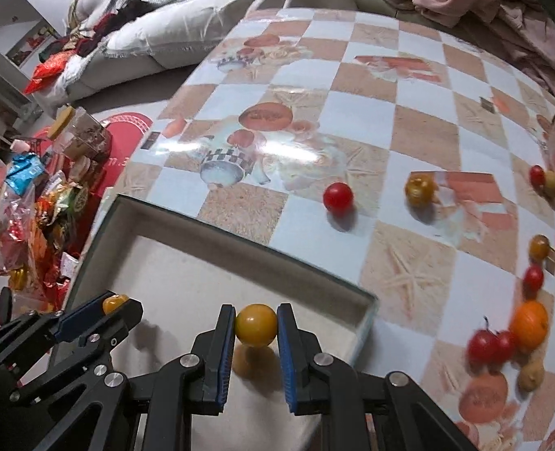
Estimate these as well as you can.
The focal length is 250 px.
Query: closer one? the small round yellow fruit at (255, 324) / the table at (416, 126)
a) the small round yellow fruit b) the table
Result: a)
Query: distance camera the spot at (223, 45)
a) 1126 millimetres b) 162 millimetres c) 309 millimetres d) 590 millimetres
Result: c)
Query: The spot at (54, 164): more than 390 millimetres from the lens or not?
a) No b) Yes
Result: b)
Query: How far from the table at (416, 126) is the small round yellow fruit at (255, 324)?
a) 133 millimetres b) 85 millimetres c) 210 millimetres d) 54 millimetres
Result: c)
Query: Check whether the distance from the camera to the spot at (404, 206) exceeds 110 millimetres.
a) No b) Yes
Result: b)
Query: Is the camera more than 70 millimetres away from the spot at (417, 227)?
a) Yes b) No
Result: a)
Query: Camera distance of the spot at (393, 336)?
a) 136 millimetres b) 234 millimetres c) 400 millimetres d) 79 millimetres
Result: a)
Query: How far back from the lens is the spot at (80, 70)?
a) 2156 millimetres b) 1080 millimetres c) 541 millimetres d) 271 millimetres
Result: b)
